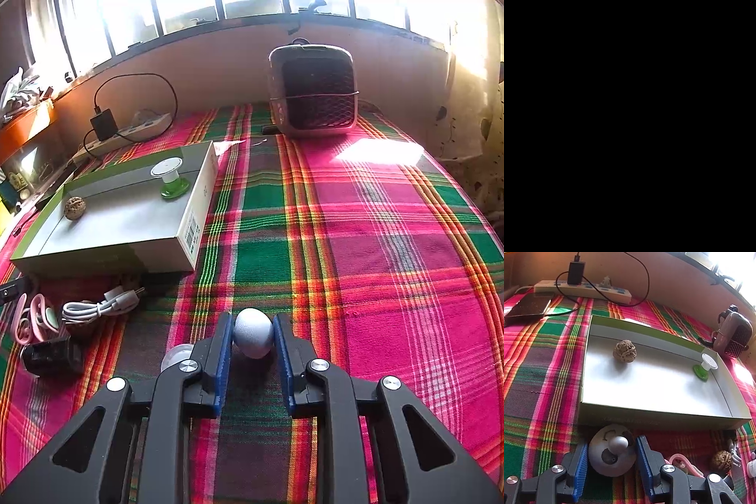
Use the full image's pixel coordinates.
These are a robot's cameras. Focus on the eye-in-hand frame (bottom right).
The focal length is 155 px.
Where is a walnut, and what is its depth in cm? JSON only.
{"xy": [625, 351], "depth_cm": 17.7}
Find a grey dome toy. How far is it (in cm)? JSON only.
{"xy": [612, 455], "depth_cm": 10.2}
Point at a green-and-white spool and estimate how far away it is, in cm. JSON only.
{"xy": [705, 367], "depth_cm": 21.9}
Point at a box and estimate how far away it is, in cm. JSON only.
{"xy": [662, 416], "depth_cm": 12.7}
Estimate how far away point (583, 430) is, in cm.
13.5
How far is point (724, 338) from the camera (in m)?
0.287
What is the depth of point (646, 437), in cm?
14.6
